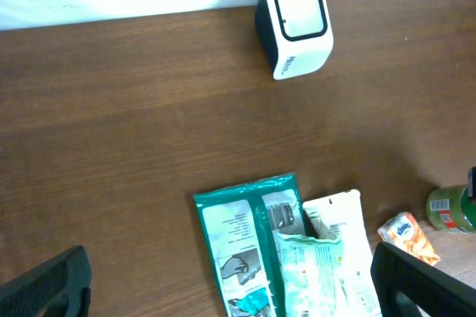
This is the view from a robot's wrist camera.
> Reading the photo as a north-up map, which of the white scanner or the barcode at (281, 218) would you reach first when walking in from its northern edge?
the white scanner
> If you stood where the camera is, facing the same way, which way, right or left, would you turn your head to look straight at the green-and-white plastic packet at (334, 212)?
right
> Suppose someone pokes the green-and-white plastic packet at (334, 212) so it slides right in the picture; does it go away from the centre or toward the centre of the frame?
away from the centre
